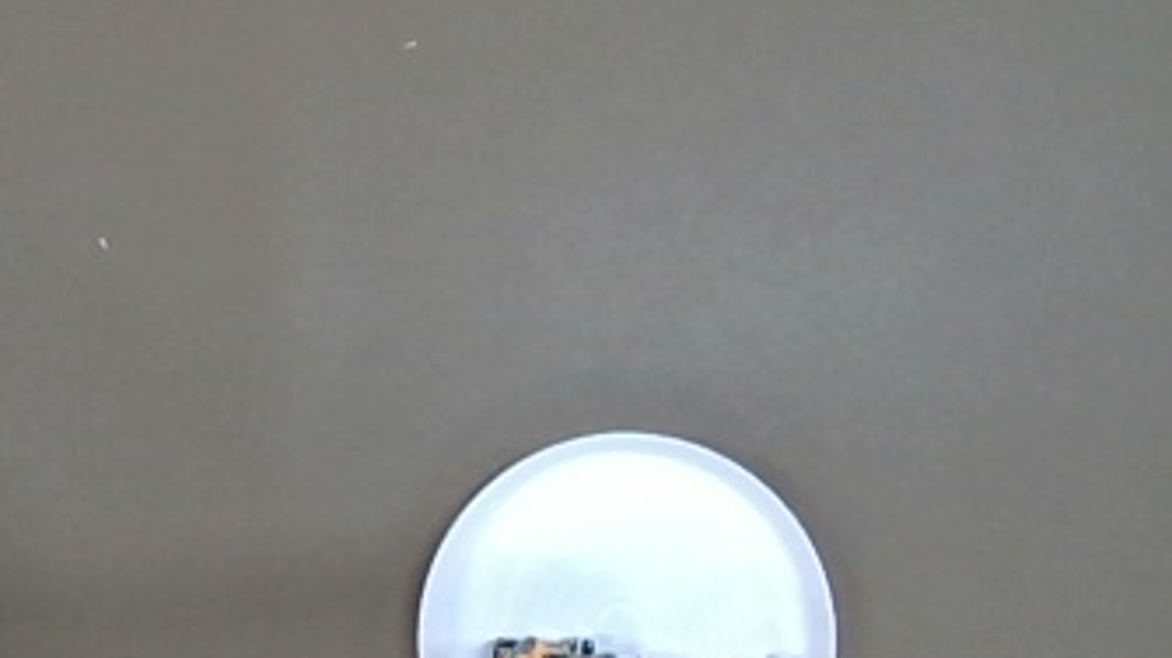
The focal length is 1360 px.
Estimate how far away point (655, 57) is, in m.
0.615
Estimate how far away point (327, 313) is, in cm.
62.3
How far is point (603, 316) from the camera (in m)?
0.617
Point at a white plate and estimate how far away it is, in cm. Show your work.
Location: (645, 544)
Opposite edges: (418, 640), (834, 640)
Size in pixels = 834 - 418 = 416 px
Real size ≈ 18.6 cm
Distance from the camera = focal length · real size / size in pixels = 1360 · 18.6 / 416 = 60.8 cm
